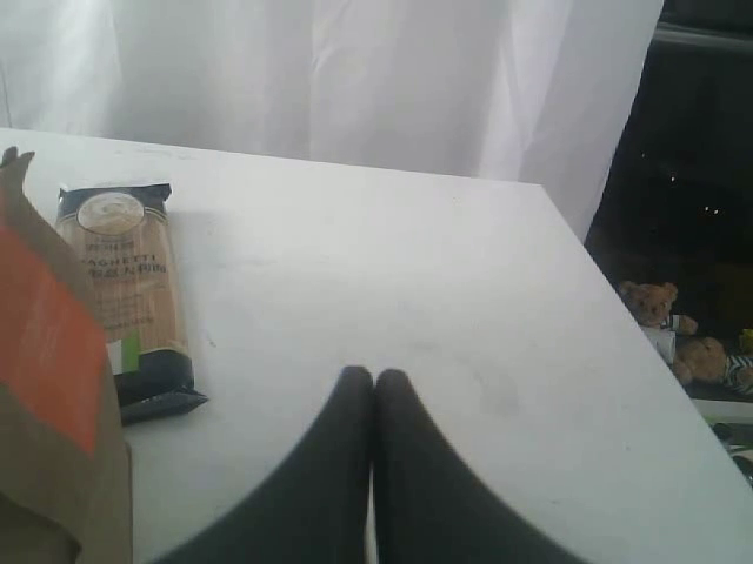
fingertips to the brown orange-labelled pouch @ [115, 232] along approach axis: 13.6 in
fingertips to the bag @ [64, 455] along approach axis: 2.9 in
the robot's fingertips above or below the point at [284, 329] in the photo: below
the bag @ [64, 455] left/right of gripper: left
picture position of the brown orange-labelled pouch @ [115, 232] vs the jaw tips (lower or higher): higher
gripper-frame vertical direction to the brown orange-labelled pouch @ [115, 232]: down
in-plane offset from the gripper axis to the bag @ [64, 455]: left: 4.4 in, down: 2.7 in
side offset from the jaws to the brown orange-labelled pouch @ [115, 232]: left: 8.0 in
